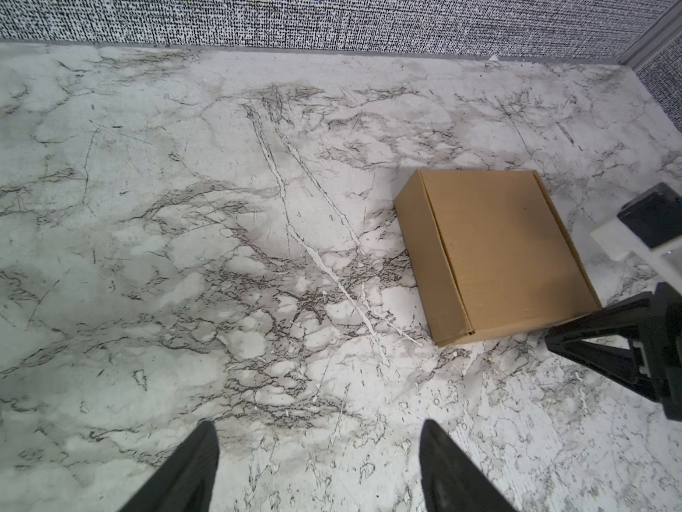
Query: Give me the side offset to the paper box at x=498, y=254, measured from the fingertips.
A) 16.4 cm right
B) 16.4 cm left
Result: A)
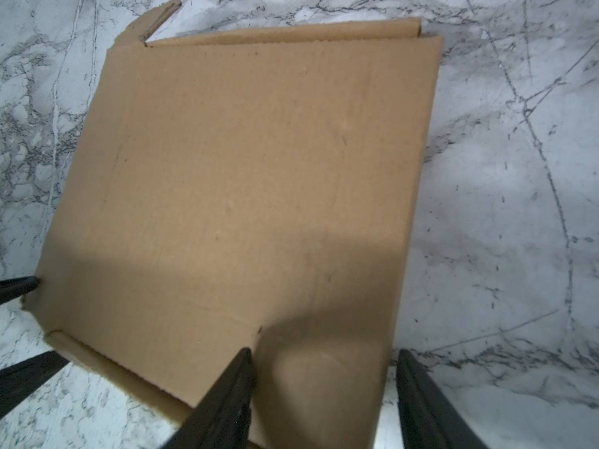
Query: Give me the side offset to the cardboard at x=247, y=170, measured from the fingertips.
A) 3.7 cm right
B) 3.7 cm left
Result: B)
